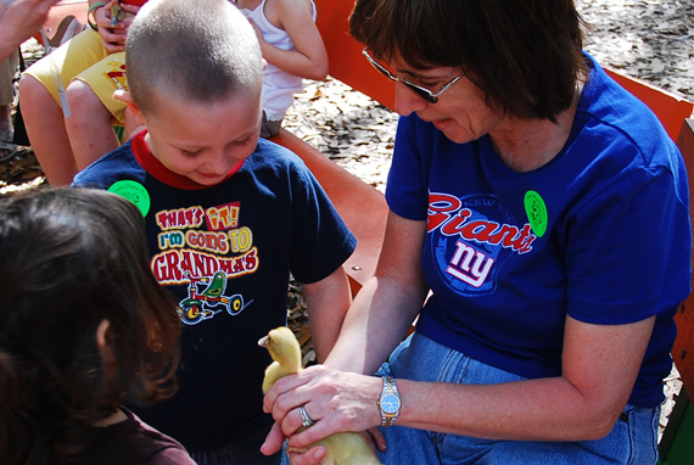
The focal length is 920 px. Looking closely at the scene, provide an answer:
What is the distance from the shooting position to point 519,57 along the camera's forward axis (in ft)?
6.22

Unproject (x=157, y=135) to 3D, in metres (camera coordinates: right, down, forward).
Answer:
(-0.45, -0.23, 2.25)

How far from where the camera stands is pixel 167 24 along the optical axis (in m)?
2.22

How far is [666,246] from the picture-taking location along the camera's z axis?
1865mm

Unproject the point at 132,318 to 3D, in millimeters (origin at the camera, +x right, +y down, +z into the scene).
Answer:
(-351, 142, 1523)

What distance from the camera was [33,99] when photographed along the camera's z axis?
4066mm

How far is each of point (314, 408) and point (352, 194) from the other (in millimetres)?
1751

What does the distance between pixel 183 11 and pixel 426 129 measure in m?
0.64

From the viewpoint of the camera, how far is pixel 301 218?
96.3 inches

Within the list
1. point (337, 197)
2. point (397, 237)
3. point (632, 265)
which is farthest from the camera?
point (337, 197)

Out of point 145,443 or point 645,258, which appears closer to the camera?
point 145,443

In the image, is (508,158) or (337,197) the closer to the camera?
(508,158)

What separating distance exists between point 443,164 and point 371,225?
1224 mm

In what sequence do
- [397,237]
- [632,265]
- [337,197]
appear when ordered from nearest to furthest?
[632,265]
[397,237]
[337,197]

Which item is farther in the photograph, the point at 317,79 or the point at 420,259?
the point at 317,79

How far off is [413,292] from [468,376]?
1.07 feet

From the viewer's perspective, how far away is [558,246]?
201cm

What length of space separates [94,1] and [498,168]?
295 cm

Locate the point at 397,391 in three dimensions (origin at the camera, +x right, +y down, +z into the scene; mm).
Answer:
(115, 358, 2053)

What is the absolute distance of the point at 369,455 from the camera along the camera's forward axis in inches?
79.5

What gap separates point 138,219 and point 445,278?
85cm

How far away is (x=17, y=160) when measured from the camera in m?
5.32

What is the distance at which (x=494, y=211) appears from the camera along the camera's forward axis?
2.11 metres
